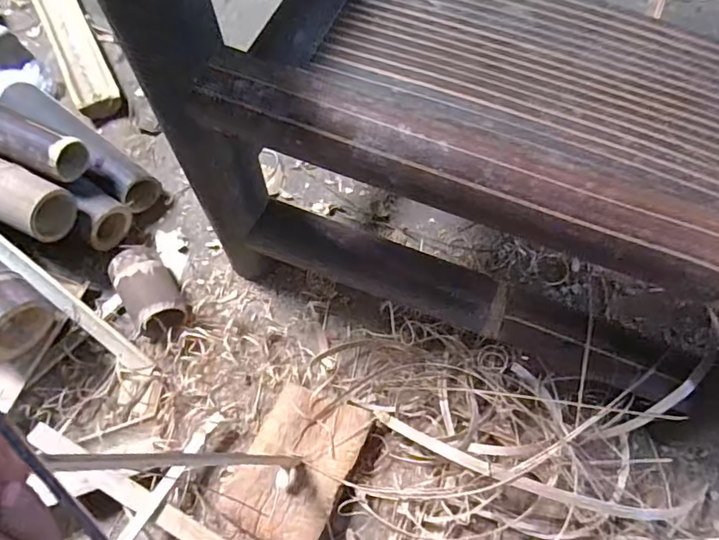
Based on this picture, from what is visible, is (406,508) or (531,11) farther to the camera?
(406,508)

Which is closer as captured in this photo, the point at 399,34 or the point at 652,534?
the point at 399,34

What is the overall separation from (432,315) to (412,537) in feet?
0.810

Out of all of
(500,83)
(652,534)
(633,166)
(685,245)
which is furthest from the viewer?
(652,534)

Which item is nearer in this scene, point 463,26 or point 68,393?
point 463,26

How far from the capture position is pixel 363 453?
61.5cm

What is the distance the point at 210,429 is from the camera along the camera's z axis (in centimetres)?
60.1

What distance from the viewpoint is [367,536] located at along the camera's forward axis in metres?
0.575

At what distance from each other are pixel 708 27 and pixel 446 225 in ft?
2.187

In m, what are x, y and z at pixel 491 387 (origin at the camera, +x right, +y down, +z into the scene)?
(0.151, 0.135, 0.596)

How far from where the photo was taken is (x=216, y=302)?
0.698 meters

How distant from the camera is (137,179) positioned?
721mm

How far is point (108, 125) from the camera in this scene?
2.762 ft

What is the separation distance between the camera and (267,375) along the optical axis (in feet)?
2.140

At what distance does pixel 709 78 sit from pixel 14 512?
1.830 feet

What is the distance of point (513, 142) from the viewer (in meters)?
0.391

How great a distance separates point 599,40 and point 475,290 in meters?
0.269

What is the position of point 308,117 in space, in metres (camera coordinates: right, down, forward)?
(-0.038, -0.115, 0.405)

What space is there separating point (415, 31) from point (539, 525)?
525 mm

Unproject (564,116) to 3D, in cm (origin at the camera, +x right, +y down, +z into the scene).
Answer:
(16.4, -12.2, 42.0)

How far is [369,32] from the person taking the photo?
0.461m

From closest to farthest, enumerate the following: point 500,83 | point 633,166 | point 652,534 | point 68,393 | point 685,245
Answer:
point 685,245, point 633,166, point 500,83, point 652,534, point 68,393

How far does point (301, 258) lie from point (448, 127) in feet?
0.979
